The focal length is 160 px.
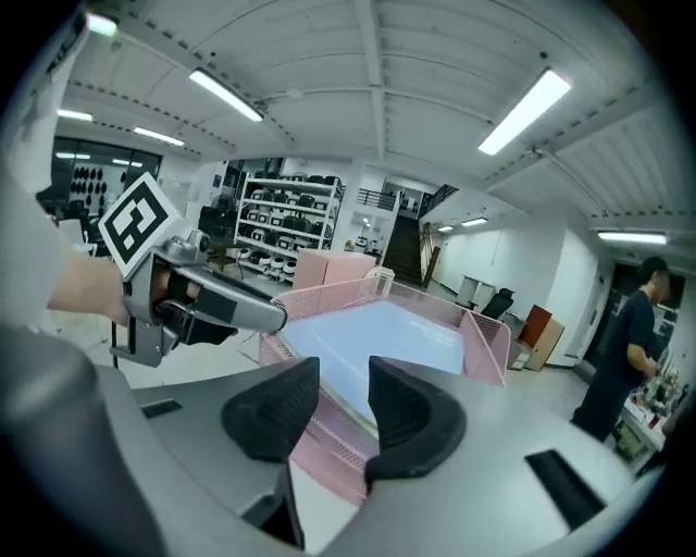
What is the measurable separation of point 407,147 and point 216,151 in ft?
17.628

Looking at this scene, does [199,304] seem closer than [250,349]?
Yes

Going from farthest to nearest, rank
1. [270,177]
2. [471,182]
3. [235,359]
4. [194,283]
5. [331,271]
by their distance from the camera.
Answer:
1. [270,177]
2. [471,182]
3. [235,359]
4. [331,271]
5. [194,283]

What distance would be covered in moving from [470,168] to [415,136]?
3.630 feet

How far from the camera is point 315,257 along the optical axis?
0.241 metres

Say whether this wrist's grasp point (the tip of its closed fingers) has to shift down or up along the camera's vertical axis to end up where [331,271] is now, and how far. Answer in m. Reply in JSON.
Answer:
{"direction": "up", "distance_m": 0.060}

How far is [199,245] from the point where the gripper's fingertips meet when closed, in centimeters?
19.8

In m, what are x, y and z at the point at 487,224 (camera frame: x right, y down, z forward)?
(3.725, -1.353, 3.420)

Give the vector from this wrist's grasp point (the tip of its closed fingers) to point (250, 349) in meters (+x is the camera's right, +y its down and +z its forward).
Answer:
(-0.863, 0.622, 1.210)

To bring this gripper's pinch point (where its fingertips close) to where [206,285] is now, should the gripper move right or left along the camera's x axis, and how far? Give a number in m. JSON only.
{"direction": "left", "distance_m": 0.114}

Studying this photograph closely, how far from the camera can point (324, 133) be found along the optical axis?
242.6 centimetres

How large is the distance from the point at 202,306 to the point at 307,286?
0.151 meters

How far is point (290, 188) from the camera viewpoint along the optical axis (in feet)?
9.953

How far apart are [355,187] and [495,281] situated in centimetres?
358.9

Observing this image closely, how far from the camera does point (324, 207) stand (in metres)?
2.761

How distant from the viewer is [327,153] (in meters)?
2.831

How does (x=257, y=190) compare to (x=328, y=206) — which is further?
(x=257, y=190)

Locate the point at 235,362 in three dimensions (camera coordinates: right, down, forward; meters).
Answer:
(-0.930, 0.732, 1.146)

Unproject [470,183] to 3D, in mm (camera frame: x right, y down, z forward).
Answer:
(2247, -1675, 2312)

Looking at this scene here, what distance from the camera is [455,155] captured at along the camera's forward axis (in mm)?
1963

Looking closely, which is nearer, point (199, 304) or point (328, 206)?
point (199, 304)

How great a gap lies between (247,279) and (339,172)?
16.117 feet

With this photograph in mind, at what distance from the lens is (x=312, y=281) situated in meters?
0.247

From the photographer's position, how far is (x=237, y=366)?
1123 mm

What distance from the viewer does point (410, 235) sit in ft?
19.151

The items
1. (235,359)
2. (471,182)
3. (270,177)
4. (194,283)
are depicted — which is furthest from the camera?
(270,177)

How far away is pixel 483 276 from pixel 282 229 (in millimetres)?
4647
